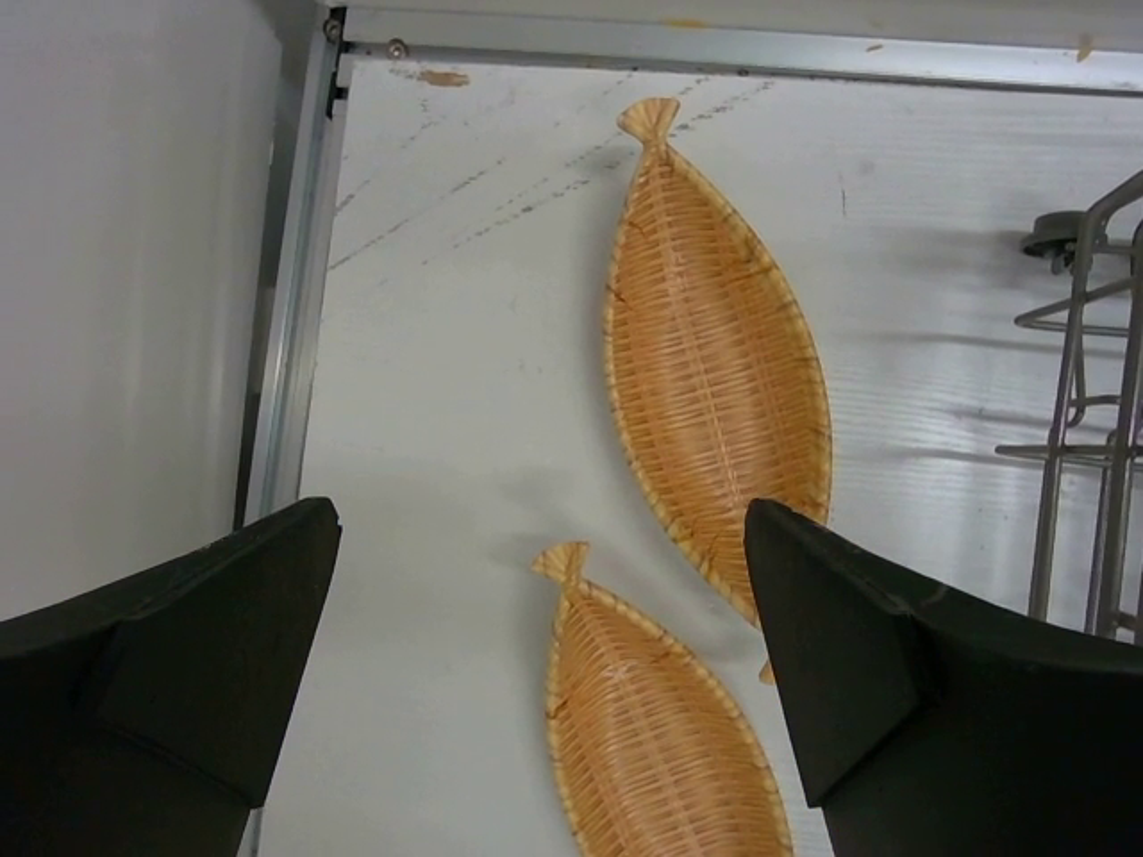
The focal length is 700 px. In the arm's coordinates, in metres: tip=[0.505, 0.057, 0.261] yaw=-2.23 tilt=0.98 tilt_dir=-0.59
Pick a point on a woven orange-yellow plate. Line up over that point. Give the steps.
Woven orange-yellow plate: at (720, 409)
Where the gripper would land: (612, 503)
Gap right in the picture: about 0.060 m
Gap up in the picture: about 0.050 m
Picture right, in the arm's axes = (cos(yaw), sin(yaw)) = (cos(-2.23), sin(-2.23)) = (-0.612, -0.790)
Picture up, in the arm's axes = (-sin(yaw), cos(yaw)) = (0.790, -0.612)
Move = gap right * picture right + gap up * picture up = 0.060 * (-0.612, -0.790) + 0.050 * (0.790, -0.612) = (0.003, -0.078) m
Target = tip + move = (0.505, 0.057) + (0.003, -0.078) = (0.508, -0.021) m
Length of the move = sqrt(0.003^2 + (-0.078)^2) = 0.078 m
Lined up to begin with (within 0.02 m)? 0.078 >= 0.02, so no
